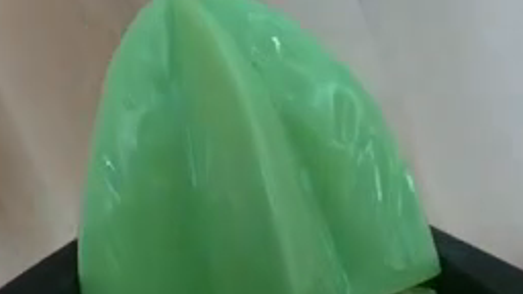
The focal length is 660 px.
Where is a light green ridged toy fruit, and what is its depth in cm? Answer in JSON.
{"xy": [246, 237], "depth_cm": 8.2}
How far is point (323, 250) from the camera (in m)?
0.084
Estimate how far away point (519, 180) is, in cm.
18.1
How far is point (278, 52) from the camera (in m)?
0.089
